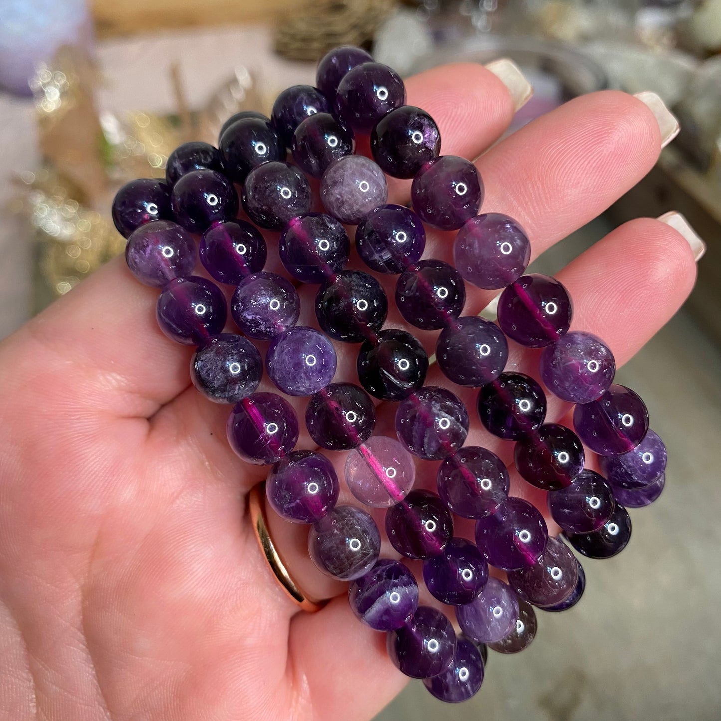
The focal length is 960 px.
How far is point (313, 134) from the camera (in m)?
0.135
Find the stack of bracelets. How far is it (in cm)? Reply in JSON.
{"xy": [390, 364], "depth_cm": 12.8}
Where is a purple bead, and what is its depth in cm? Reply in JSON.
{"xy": [612, 421], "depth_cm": 13.2}
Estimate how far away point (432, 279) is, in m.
0.130
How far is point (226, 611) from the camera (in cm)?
13.8
